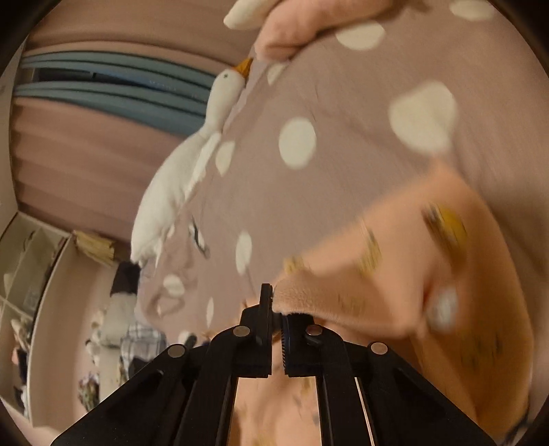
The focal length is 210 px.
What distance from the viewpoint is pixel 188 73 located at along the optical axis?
76.2 centimetres

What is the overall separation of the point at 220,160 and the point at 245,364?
390 millimetres

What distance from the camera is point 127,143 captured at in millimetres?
952

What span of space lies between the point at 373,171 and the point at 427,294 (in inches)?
4.33

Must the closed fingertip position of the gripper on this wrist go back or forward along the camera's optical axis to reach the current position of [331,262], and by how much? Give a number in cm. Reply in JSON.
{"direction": "forward", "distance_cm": 3.7}

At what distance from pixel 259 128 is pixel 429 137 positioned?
262mm

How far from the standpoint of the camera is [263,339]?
8.2cm

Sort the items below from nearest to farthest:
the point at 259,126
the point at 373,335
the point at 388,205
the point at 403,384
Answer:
the point at 403,384 → the point at 373,335 → the point at 388,205 → the point at 259,126

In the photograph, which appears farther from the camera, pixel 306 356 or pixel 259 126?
pixel 259 126

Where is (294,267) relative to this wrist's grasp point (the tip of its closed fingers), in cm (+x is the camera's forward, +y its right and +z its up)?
(8.0, 2.1, 0.3)

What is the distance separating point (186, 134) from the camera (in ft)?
3.354

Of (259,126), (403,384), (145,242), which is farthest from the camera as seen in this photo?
(145,242)

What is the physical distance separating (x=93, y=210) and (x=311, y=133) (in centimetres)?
168.2

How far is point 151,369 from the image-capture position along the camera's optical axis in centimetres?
5.6

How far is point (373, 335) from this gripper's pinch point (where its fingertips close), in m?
0.068

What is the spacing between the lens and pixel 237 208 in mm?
371

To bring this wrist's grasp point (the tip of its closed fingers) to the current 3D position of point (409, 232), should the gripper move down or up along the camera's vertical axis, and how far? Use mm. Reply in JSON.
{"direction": "up", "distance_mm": 37}

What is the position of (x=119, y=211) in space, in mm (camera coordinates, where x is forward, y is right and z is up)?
(1255, -1136, 164)

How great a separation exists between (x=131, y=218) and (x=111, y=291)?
1.928 feet

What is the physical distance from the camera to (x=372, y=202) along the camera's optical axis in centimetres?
15.5

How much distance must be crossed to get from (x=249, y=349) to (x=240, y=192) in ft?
1.018

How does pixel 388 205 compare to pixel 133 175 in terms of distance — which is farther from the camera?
pixel 133 175

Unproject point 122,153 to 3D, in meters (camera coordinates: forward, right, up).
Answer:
(0.979, -0.919, 0.491)

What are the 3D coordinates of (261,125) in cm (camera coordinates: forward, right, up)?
(30.8, -1.8, 17.5)

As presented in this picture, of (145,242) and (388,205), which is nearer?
(388,205)

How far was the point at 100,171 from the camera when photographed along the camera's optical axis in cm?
99.6

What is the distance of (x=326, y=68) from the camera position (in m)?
0.209
